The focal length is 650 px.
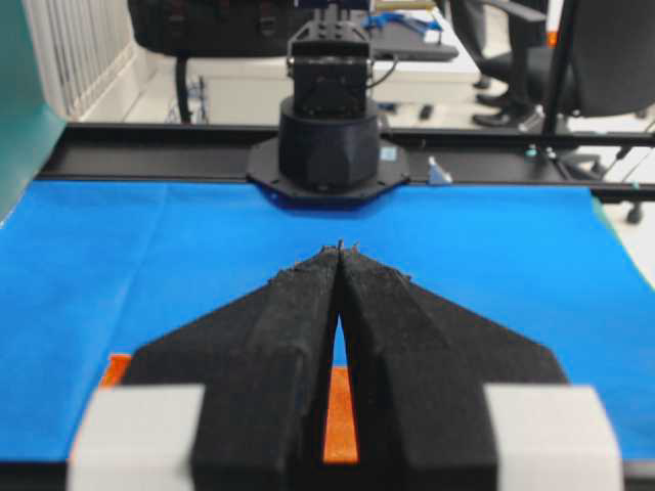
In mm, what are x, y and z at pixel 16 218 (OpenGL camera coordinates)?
(-339, 26, -736)

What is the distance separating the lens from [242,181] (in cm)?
81.5

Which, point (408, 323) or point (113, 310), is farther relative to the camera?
point (113, 310)

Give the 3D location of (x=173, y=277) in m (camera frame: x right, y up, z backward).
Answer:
(-0.142, -0.036, -0.652)

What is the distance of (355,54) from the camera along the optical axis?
66.0cm

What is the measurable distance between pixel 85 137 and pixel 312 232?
393mm

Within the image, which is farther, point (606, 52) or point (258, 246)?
point (606, 52)

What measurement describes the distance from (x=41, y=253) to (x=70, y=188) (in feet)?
0.479

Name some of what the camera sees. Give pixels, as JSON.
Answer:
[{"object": "towel", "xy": [339, 415]}]

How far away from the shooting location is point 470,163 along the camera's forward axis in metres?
0.874

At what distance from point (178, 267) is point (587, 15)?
53.88 inches

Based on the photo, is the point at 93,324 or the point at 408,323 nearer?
the point at 408,323

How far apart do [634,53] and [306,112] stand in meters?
1.385

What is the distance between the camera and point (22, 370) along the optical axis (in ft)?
1.745

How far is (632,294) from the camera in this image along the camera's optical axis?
638mm

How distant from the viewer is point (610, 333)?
0.587 m

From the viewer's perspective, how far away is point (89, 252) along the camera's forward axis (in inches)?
26.96

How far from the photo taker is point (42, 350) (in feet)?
1.816
